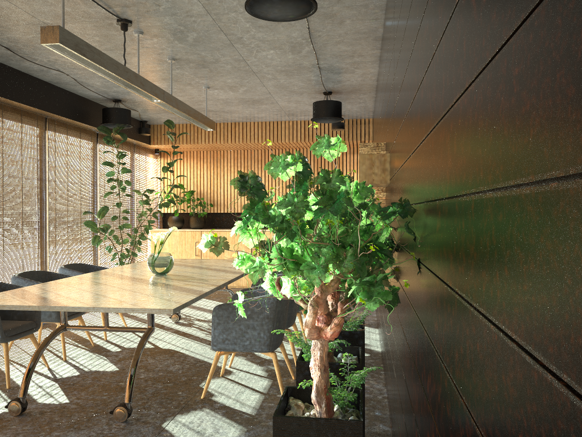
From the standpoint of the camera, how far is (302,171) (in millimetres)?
2057

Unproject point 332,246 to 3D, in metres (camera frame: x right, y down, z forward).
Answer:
(0.15, 0.10, 1.87)

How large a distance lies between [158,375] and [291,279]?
364 centimetres

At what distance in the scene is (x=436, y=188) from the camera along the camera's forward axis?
146cm

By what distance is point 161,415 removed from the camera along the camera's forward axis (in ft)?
13.3

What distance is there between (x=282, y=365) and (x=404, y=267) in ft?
10.4

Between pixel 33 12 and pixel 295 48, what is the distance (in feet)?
8.71

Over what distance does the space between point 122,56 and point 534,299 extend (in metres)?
6.20

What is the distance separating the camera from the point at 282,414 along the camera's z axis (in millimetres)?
1990

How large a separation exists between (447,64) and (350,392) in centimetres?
139

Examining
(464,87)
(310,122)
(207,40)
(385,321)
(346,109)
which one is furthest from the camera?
(310,122)

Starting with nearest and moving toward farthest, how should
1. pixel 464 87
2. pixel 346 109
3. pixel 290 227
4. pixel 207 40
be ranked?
pixel 464 87
pixel 290 227
pixel 207 40
pixel 346 109

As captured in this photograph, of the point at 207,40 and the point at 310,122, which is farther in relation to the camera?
the point at 310,122

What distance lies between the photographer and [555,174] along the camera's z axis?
565 millimetres

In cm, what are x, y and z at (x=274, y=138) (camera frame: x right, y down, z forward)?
(-34, -163, 1026)

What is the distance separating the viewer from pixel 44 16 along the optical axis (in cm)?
479

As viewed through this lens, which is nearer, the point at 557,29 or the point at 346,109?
the point at 557,29

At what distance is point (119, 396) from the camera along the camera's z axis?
4.48 meters

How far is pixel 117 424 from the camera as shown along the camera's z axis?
3.88 m

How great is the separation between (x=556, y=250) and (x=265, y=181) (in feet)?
36.6

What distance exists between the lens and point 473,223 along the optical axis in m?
0.98

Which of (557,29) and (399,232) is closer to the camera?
(557,29)

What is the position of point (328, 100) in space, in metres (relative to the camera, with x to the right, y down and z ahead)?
(0.56, -1.78, 7.61)
